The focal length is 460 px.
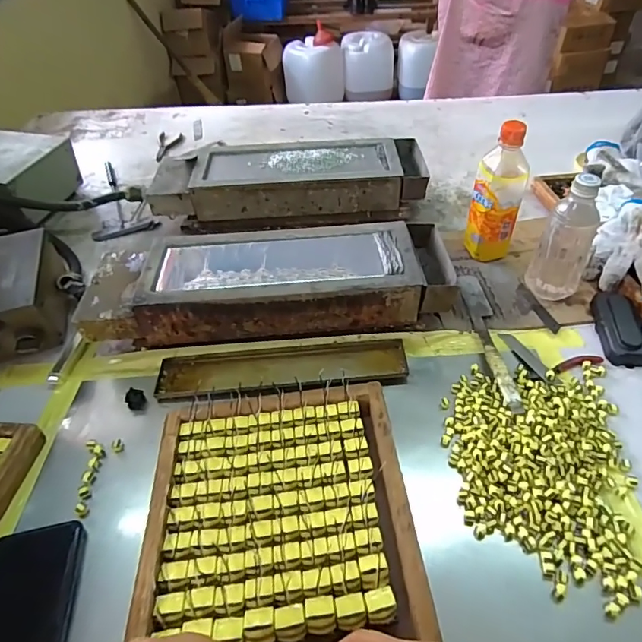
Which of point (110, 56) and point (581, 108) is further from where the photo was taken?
point (110, 56)

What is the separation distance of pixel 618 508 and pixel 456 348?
23.6 centimetres

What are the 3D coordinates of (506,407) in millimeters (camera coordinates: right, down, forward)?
(210, 96, 513)

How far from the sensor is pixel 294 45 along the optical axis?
2.44 meters

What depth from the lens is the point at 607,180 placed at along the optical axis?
772 mm

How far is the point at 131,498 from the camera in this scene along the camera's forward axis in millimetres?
494

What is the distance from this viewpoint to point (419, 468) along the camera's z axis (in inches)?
19.37

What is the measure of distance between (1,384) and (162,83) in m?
1.95

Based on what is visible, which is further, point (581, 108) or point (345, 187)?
point (581, 108)

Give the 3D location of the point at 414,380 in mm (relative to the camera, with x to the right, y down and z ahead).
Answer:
(117, 71, 569)

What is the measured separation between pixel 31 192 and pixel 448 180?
73.7cm

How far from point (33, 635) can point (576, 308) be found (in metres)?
0.67

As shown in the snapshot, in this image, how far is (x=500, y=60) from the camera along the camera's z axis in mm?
1352

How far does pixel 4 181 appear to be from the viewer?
751 mm

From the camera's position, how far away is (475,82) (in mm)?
1418

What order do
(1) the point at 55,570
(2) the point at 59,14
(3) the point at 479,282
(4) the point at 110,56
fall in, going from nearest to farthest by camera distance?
(1) the point at 55,570, (3) the point at 479,282, (2) the point at 59,14, (4) the point at 110,56

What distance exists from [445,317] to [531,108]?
80.2 centimetres

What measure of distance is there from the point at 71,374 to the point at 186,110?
31.05 inches

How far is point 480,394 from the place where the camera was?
20.99 inches

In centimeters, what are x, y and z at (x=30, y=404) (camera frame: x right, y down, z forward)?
(-34.0, 9.5, 57.8)

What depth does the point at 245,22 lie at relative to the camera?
2408 millimetres

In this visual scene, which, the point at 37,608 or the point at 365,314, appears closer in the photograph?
the point at 37,608

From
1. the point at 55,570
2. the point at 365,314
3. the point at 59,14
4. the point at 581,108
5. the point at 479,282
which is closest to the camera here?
the point at 55,570
